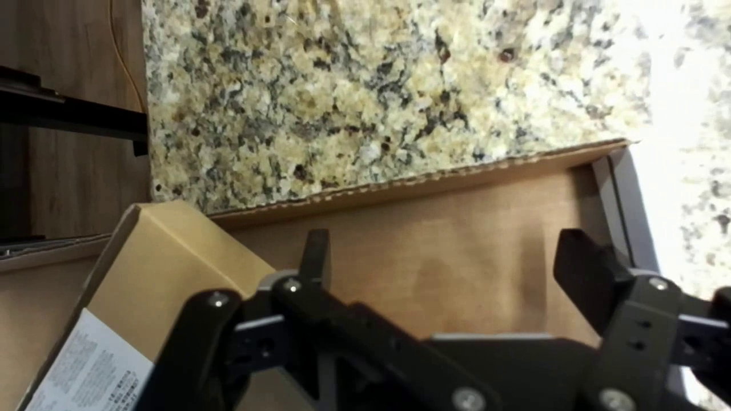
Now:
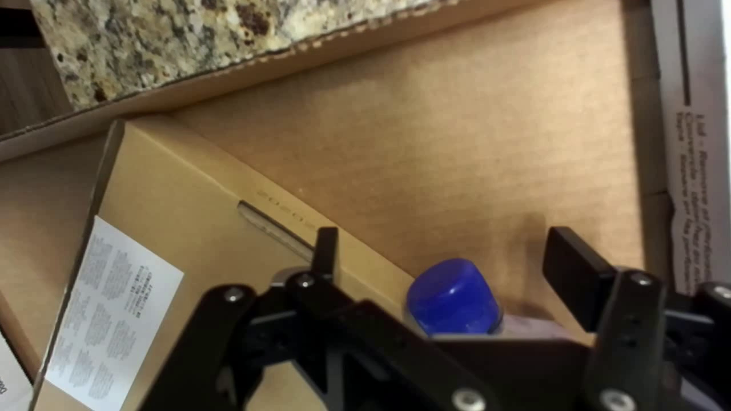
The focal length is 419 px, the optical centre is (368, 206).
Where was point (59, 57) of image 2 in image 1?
[158, 187]
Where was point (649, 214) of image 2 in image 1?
out of view
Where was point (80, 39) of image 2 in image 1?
[181, 177]
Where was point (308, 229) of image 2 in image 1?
hidden
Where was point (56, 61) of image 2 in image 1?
[154, 190]
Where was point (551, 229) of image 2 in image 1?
moved
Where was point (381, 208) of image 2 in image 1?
hidden
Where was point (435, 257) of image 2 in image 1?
out of view
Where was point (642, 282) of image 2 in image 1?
on the gripper
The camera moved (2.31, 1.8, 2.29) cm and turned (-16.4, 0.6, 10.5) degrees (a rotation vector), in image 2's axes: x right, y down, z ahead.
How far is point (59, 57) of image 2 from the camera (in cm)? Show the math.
Match in image 1: (158, 187)
Lens distortion: small
Corrected for the turn = (158, 187) rotated by (16.4, -0.6, -10.5) degrees = (132, 104)
Disparity in x = 132 - 59 = 73 px
Pixels from centre = 132 - 368 = -236 px
Depth = (focal length * move right - pixels from centre * move ahead) / disparity = (419 * 2.31 - (-236) * 2.29) / 73 = (967.89 - (-540.44)) / 73 = 1508.33 / 73 = 20.7 cm
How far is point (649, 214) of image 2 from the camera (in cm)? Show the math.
Match in image 1: out of view, so can't triangulate
Depth by eye: about 16.6 cm
